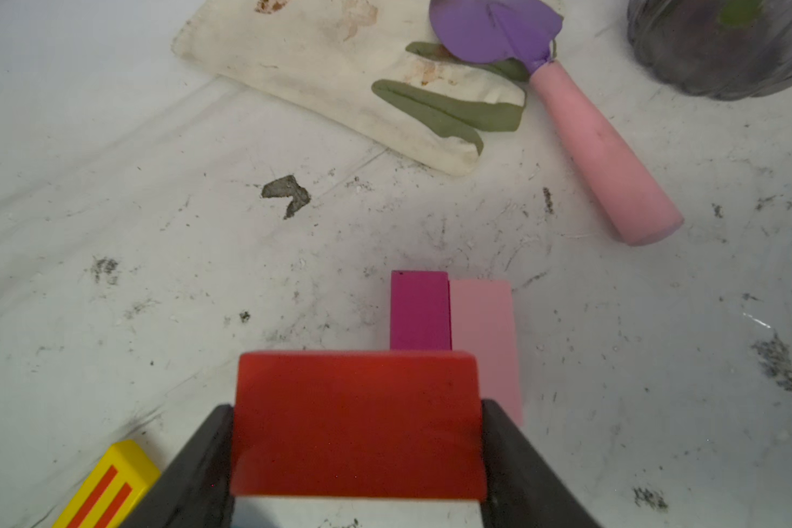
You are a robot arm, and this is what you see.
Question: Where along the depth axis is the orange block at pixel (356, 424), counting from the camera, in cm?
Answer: 8.5cm

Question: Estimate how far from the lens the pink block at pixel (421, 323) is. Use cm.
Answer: 17.8cm

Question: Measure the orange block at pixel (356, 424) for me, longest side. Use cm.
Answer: 5.8cm

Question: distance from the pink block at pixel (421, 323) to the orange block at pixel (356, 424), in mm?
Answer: 99mm

